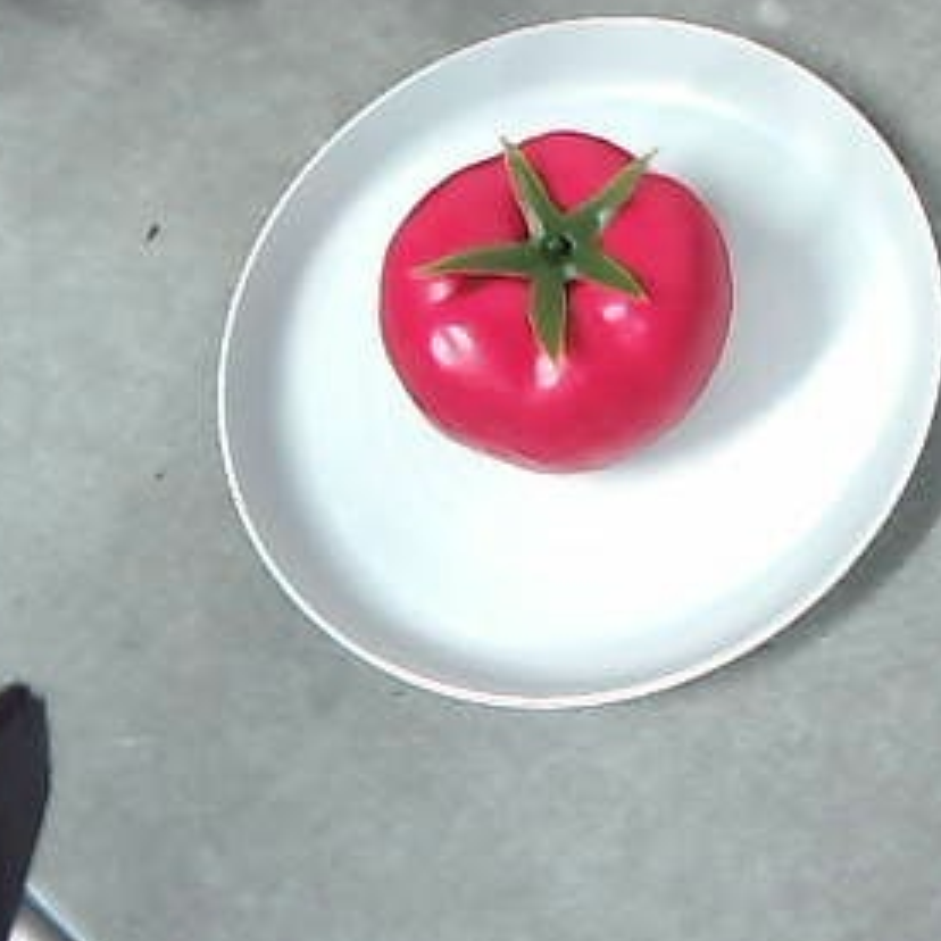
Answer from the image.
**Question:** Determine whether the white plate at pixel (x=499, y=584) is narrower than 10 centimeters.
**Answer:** no

